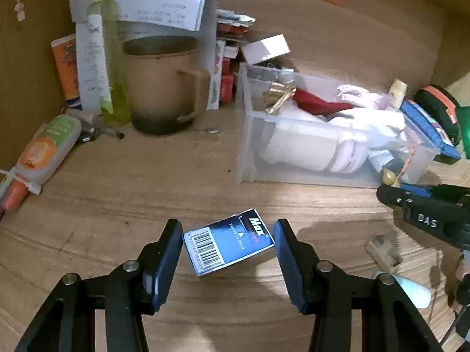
Question: So how long's the rectangular cardboard box? Report lengths in cm.
Answer: 5 centimeters

Question: How far is the rectangular cardboard box from me, looking through this camera? Report lengths in cm.
Answer: 11 centimeters

